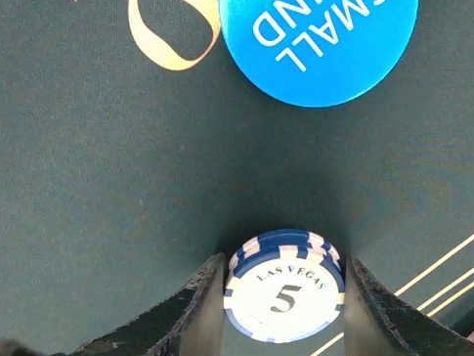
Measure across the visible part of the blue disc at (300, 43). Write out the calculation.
Actual size ≈ 4.7 cm
Edges: (226, 43), (407, 43)
Apparent size = 407 - 226 = 181 px
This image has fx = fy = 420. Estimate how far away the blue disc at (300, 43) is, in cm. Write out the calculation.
Distance = focal length * actual size / apparent size = 420 * 4.7 / 181 = 10.9 cm
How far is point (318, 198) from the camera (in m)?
0.14
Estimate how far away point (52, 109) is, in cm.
12.1
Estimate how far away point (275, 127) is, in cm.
12.7
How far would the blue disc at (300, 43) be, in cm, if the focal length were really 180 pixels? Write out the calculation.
Distance = focal length * actual size / apparent size = 180 * 4.7 / 181 = 4.7 cm
